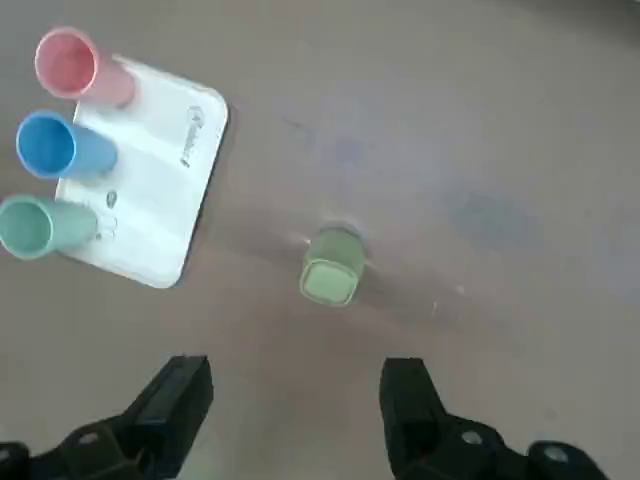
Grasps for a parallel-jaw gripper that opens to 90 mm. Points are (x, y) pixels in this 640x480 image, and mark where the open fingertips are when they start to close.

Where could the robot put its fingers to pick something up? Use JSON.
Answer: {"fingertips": [[62, 182], [66, 112]]}

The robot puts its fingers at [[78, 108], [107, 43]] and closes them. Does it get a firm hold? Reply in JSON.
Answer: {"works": true}

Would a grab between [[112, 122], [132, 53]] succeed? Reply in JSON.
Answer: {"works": false, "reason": "slips"}

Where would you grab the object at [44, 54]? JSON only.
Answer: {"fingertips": [[72, 105], [94, 36]]}

